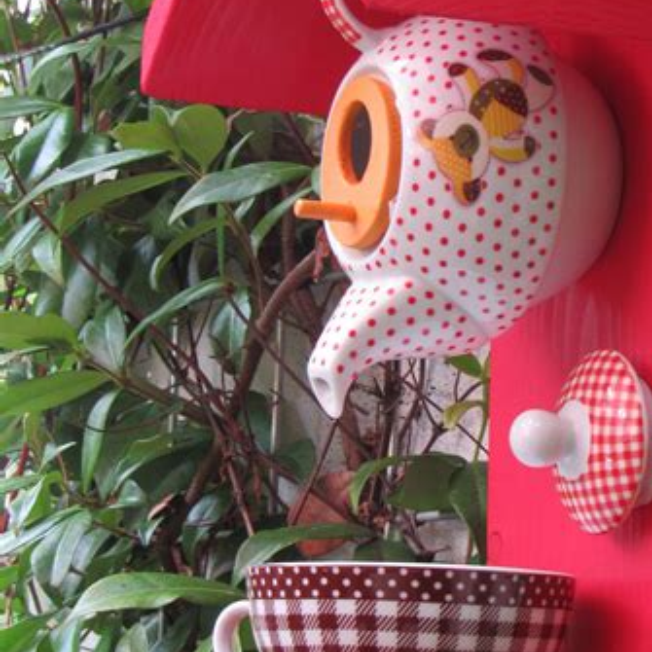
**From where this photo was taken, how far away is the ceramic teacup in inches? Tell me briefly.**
About 42.2 inches from the camera.

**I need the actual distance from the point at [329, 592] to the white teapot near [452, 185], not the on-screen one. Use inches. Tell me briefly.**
Close to 6.0 inches.

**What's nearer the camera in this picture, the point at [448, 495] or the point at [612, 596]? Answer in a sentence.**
It looks like the point at [612, 596] is nearer.

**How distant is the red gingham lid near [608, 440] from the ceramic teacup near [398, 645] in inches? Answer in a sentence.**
The distance is about 4.3 inches.

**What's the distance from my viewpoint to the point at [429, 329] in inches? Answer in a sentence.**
It's roughly 44.3 inches from the lens.

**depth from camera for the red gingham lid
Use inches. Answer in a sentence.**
It's roughly 43.4 inches from the lens.

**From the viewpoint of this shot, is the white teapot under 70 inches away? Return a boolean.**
True

